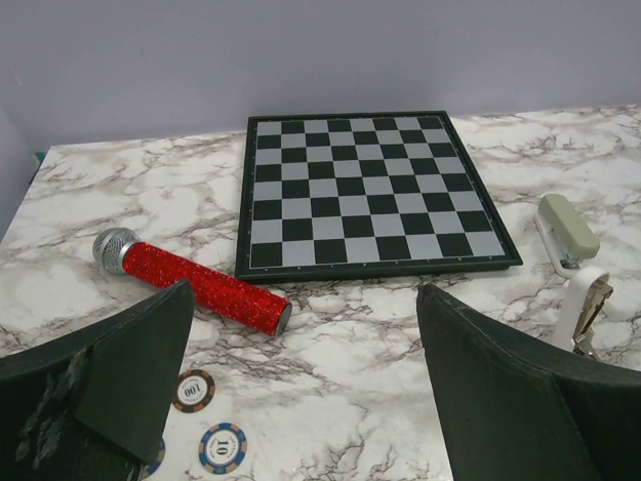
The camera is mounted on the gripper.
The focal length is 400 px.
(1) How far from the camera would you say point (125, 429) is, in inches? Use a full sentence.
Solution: In this image, the depth of point (125, 429) is roughly 3.9 in.
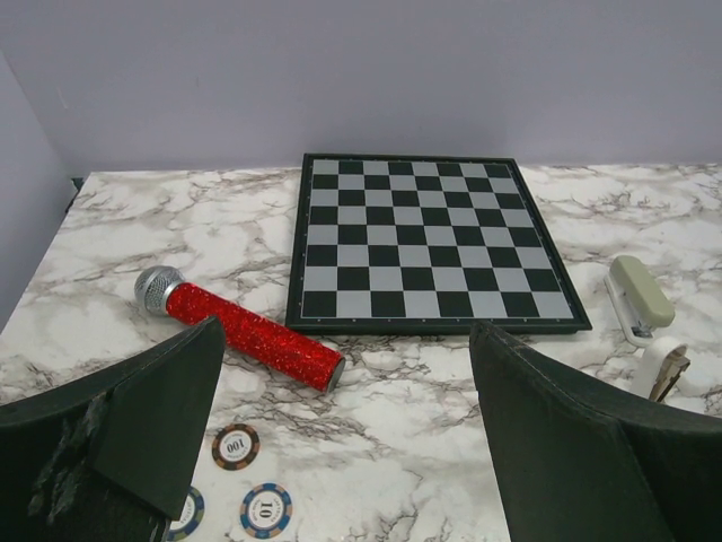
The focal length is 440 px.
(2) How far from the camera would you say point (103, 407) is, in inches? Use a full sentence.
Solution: In this image, the depth of point (103, 407) is roughly 3.2 in.
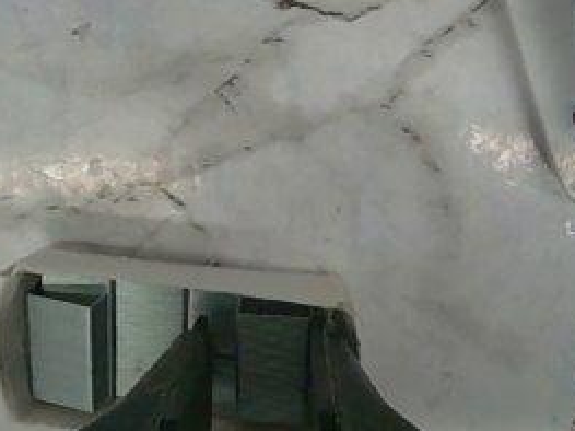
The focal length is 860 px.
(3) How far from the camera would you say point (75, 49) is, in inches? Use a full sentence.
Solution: In this image, the depth of point (75, 49) is roughly 5.6 in.
